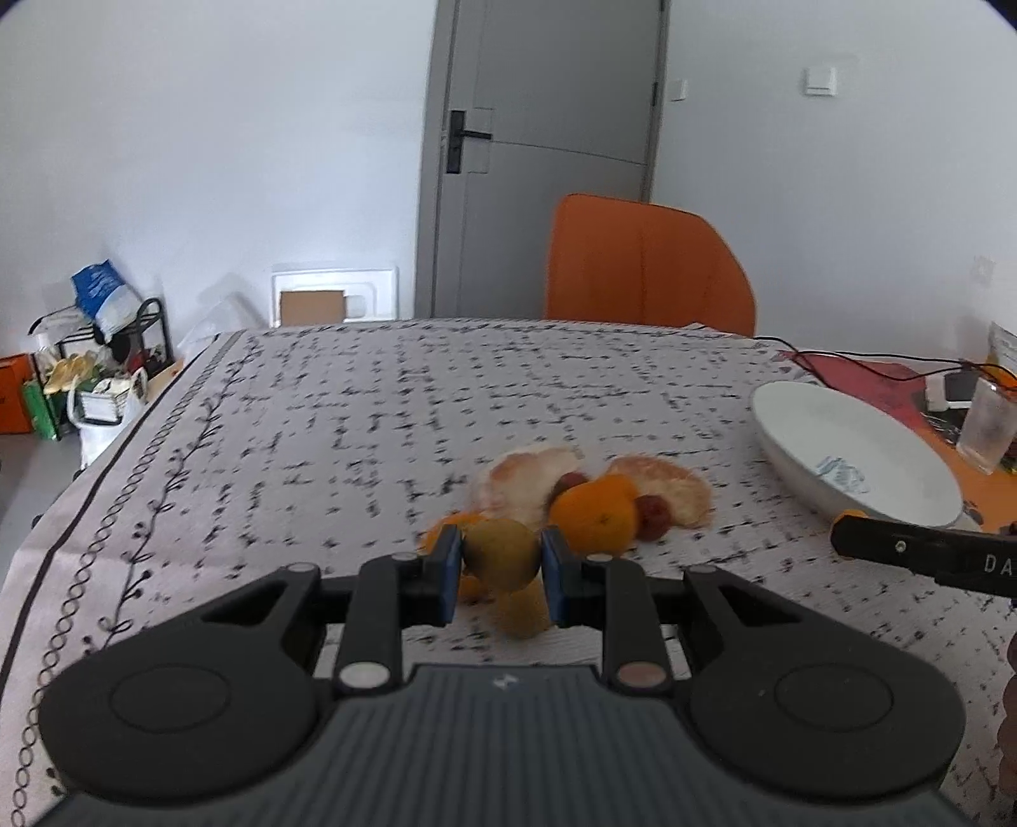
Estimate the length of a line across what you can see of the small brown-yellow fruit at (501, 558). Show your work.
Real size: about 2.2 cm
Edge pixels: (498, 518), (505, 592)
Size in the image = sqrt((505 - 498)^2 + (592 - 518)^2) = 74 px
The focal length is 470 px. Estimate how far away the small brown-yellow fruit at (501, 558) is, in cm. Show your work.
Depth = focal length * real size / size in the image = 470 * 2.2 / 74 = 14.0 cm
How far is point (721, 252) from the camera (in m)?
0.842
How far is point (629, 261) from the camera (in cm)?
81.7
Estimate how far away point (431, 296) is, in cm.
169.7
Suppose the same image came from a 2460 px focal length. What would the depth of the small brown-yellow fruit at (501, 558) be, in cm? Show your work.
Depth = focal length * real size / size in the image = 2460 * 2.2 / 74 = 73.1 cm
